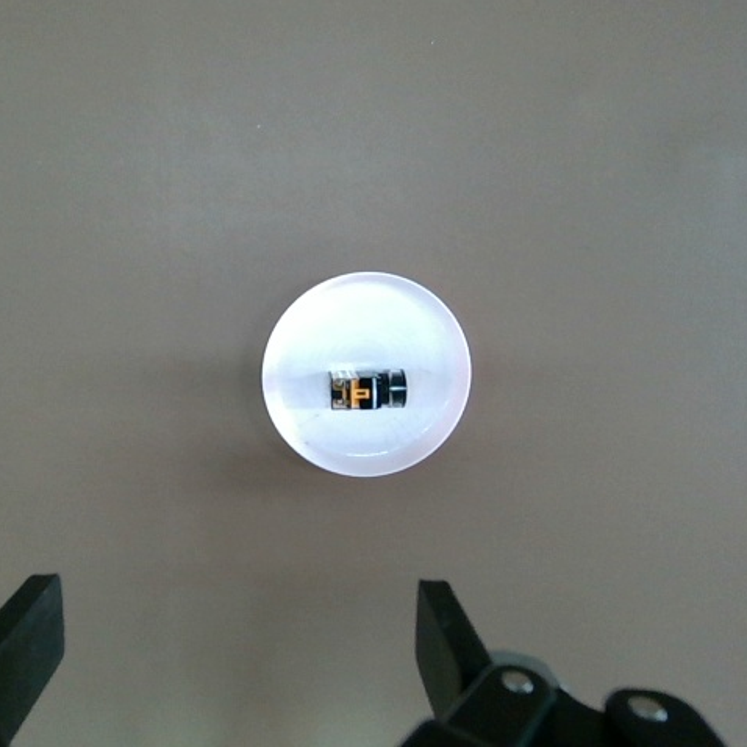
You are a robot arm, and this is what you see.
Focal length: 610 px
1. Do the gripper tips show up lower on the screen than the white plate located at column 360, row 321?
Yes.
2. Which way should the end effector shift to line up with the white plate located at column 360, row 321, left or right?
In this image, the white plate located at column 360, row 321 sits on the gripper's right.
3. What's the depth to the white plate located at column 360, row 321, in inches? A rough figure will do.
The camera's distance to the white plate located at column 360, row 321 comes out to 21in.
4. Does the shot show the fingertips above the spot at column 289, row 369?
No.
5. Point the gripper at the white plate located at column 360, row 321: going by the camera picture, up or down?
In this camera frame, the fingers aim at the white plate located at column 360, row 321 once they move up.
